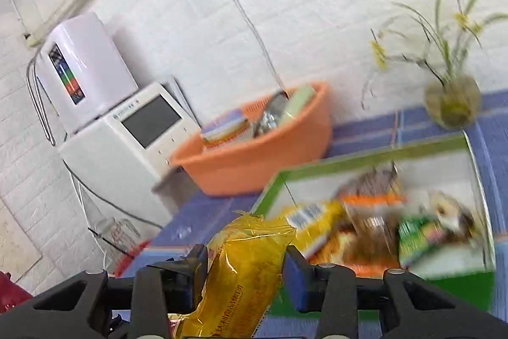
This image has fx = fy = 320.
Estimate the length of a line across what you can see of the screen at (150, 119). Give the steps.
Physical size ≈ 9.2 cm
Endpoints: (140, 107), (163, 134)
Size in the image = sqrt((163 - 140)^2 + (134 - 107)^2) = 35 px
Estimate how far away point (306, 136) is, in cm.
52.3
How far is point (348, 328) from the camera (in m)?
0.06
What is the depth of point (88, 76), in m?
0.70
